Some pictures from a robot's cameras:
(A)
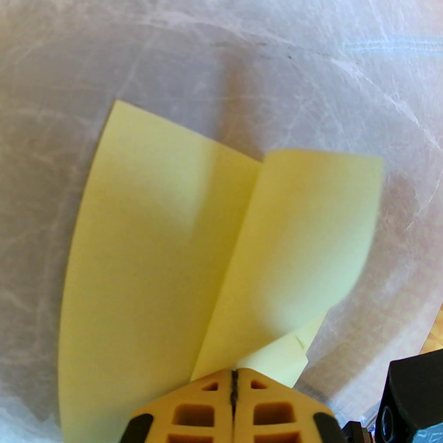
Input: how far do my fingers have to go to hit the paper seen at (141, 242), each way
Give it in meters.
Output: 0.013 to the left, then 0.053 up, then 0.008 back
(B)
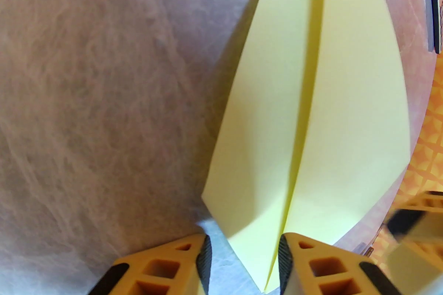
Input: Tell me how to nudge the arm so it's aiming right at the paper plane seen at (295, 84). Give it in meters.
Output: 0.029 to the right, then 0.051 up
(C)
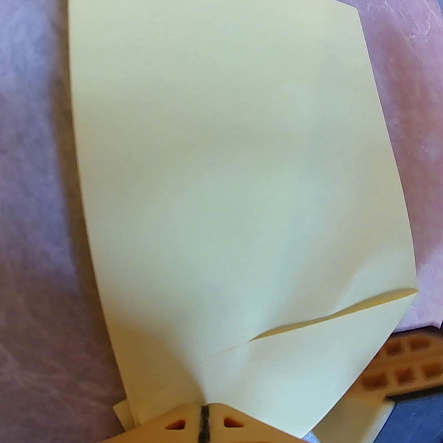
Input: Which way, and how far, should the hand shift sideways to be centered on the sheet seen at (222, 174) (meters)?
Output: 0.013 to the right
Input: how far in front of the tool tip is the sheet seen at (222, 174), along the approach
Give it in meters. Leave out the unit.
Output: 0.014
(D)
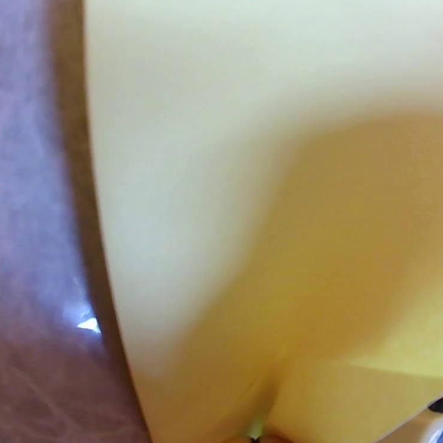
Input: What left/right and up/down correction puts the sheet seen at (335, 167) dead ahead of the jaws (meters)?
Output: 0.021 to the right, then 0.065 up
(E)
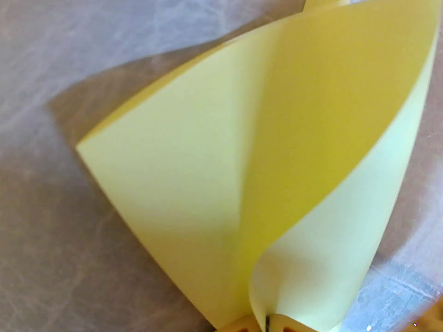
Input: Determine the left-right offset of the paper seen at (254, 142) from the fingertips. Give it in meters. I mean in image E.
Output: 0.005 to the right
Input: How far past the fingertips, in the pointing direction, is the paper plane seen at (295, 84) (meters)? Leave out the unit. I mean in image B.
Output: 0.027
